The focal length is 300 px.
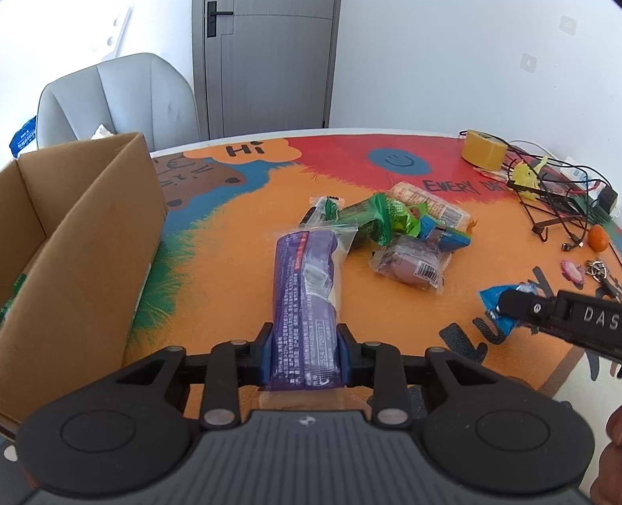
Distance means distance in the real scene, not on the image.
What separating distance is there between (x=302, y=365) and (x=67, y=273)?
0.112 metres

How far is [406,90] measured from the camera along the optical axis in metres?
1.102

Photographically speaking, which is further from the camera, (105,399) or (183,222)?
(183,222)

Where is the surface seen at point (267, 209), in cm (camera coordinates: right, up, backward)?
(-4.2, 4.1, -28.1)

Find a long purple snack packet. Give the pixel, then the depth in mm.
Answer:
[306, 304], 137 mm

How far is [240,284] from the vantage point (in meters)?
0.210

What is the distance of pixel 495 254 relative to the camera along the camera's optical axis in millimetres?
261

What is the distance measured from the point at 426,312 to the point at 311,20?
1.869 meters

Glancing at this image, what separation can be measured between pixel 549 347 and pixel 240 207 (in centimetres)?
31.5

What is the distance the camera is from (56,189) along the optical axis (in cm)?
18.5

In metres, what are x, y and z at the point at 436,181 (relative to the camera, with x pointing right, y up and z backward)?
(0.169, 0.097, -0.366)

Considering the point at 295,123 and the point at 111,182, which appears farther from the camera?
the point at 295,123

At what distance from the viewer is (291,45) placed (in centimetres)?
146.8

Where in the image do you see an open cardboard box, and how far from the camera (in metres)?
(83, 248), 0.110 metres

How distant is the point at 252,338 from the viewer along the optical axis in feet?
0.583

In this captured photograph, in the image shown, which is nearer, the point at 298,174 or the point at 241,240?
the point at 241,240

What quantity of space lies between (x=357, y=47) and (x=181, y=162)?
4.856ft

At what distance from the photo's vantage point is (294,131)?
457mm

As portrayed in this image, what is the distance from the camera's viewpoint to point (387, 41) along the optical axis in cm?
109.6
